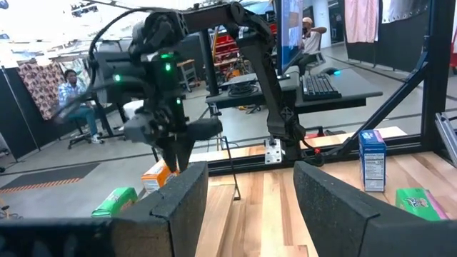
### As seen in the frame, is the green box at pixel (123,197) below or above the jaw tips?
In the frame, the green box at pixel (123,197) is below the jaw tips.

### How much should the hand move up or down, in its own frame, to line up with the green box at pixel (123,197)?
Move the gripper 201 millimeters down.

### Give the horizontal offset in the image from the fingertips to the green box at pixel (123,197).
Should be 206 millimeters to the left.

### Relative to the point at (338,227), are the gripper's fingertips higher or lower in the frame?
In the frame, the gripper's fingertips appear higher than the point at (338,227).

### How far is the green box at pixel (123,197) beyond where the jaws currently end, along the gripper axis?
253 millimeters more.

